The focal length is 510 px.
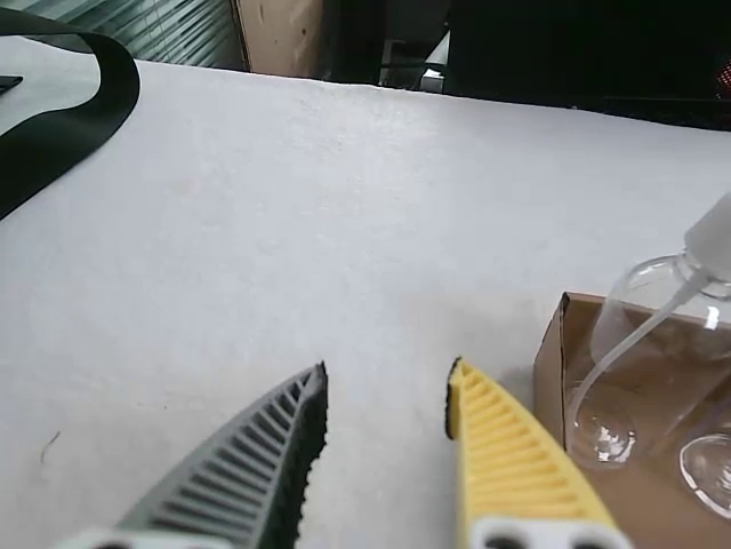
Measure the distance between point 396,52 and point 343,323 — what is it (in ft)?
5.24

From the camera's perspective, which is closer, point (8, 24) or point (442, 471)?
point (442, 471)

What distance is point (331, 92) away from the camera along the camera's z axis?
47.2cm

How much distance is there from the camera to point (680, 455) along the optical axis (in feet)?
0.76

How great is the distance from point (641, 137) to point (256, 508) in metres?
0.45

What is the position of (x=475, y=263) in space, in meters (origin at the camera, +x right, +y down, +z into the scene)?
(0.070, -0.008, 0.326)

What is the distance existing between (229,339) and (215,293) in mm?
36

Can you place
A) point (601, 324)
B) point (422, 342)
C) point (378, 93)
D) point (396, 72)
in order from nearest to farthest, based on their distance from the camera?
point (601, 324)
point (422, 342)
point (378, 93)
point (396, 72)

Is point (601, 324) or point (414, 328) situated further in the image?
point (414, 328)

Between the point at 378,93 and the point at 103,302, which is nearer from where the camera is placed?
the point at 103,302

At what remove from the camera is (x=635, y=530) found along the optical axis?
0.22 metres

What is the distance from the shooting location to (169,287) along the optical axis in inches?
12.05

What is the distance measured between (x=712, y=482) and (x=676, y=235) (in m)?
0.18

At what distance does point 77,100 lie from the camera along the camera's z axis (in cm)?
45.0

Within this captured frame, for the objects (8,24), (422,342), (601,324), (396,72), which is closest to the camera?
(601,324)

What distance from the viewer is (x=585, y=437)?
0.743ft

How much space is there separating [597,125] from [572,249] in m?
0.17

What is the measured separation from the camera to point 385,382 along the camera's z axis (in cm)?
26.5

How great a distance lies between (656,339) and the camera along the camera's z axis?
17.2cm

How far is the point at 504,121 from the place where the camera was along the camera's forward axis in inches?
17.46

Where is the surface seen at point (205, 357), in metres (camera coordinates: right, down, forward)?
(-0.085, 0.043, 0.273)

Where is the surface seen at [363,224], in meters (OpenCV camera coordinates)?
(-0.001, -0.034, 0.350)

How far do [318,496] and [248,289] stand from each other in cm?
12.9
